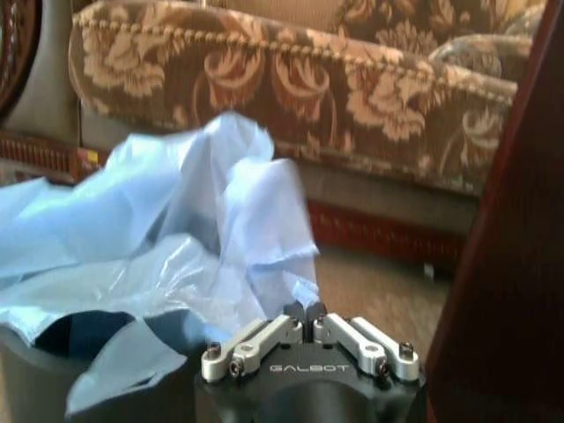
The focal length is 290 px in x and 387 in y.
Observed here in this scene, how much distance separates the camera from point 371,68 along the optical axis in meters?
0.646

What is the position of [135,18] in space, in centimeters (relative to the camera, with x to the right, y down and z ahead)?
(-33.8, -33.5, 64.2)

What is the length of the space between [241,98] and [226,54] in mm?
79

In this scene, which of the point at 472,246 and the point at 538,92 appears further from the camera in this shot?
the point at 472,246

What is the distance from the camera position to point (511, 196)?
0.398 metres

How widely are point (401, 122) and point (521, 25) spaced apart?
0.931 meters

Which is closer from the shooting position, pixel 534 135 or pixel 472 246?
pixel 534 135

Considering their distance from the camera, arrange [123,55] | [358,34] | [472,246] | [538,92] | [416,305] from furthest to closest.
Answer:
1. [358,34]
2. [416,305]
3. [123,55]
4. [472,246]
5. [538,92]

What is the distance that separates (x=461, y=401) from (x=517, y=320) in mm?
134

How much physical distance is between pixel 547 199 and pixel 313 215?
1.638 feet

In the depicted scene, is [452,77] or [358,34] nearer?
[452,77]

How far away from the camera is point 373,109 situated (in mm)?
652

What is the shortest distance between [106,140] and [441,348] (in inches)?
34.04

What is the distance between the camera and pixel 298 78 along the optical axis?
2.122 ft

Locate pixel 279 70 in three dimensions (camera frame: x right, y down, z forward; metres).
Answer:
(-0.011, -0.248, 0.645)

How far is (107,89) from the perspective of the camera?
65.6cm

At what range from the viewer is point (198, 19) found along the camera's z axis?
2.132ft

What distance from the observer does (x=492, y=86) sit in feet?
2.221

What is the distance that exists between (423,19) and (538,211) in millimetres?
1012

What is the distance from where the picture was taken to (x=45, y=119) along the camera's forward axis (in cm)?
75.6

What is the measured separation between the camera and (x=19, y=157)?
778 millimetres

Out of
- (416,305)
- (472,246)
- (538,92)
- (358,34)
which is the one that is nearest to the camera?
(538,92)

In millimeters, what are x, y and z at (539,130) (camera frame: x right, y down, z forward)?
(338, -85, 376)
